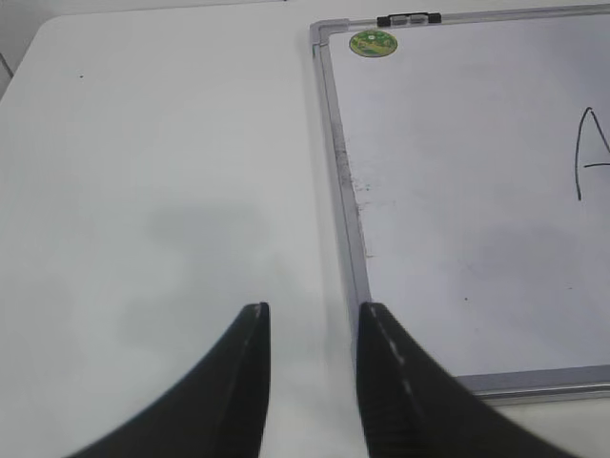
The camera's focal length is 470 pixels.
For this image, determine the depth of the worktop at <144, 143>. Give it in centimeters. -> 44.9 centimeters
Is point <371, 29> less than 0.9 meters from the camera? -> yep
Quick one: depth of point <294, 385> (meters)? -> 0.300 meters
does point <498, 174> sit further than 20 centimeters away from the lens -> yep
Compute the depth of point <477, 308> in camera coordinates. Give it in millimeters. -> 327 millimeters
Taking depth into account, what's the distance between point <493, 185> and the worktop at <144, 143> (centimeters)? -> 31.9 centimeters
